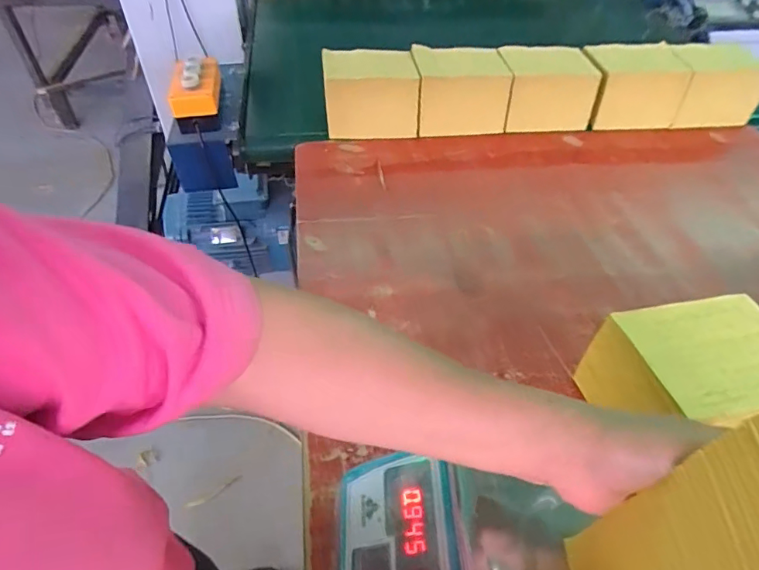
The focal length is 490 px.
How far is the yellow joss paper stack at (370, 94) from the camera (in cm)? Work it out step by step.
Edges: (324, 92), (419, 92)
Actual size ~ 17.8 cm
Apparent size = 419 - 324 = 95 px
Depth = focal length * actual size / apparent size = 490 * 17.8 / 95 = 91.8 cm
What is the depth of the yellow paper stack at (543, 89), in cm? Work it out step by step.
Edges: (498, 49), (585, 128)
Actual size ~ 23.0 cm
Apparent size = sqrt((585 - 498)**2 + (128 - 49)**2) = 118 px
Depth = focal length * actual size / apparent size = 490 * 23.0 / 118 = 95.5 cm
